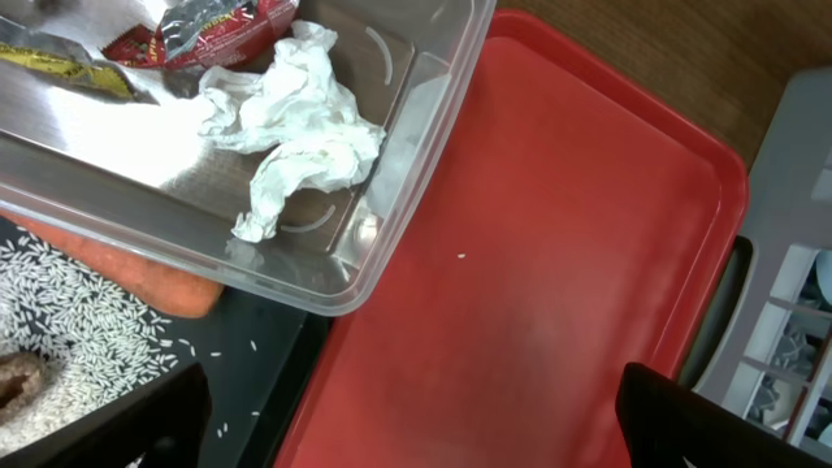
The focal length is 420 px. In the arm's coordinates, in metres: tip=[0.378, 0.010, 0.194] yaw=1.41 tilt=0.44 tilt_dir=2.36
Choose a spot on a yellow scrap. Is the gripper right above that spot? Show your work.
Yellow scrap: at (53, 57)
Where the gripper would land: (354, 283)
Gap right in the image ≈ -0.133 m
Gap up in the image ≈ 0.103 m
Image right, in the arm's axes = (cos(yaw), sin(yaw)) = (cos(1.41), sin(1.41)) = (0.160, 0.987)
Image up, in the arm's axes = (-sin(yaw), cos(yaw)) = (-0.987, 0.160)
Move = gap right × image right + gap up × image up = -0.133 × (0.160, 0.987) + 0.103 × (-0.987, 0.160) = (-0.123, -0.115) m
Goal = tip + move = (0.378, 0.010) + (-0.123, -0.115) = (0.255, -0.105) m
Length of the move = √((-0.123)² + (-0.115)²) = 0.168 m
Lined up (within 0.02 m)? 0.168 ≥ 0.02, so no
